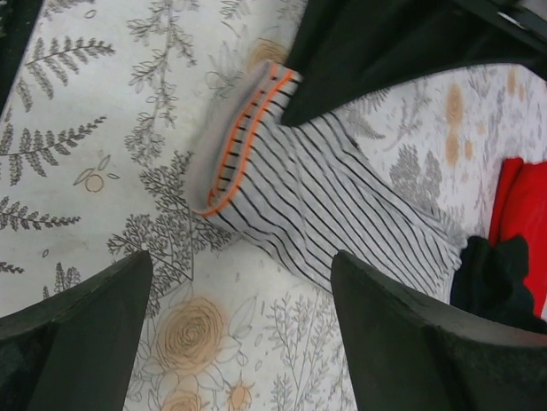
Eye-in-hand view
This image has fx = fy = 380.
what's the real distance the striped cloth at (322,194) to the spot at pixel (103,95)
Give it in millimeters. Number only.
124
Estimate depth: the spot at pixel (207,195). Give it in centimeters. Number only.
17
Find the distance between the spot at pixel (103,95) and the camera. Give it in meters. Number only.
0.15
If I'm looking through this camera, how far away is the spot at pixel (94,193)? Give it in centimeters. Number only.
15
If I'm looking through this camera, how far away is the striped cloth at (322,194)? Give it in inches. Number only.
9
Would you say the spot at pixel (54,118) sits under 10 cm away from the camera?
no
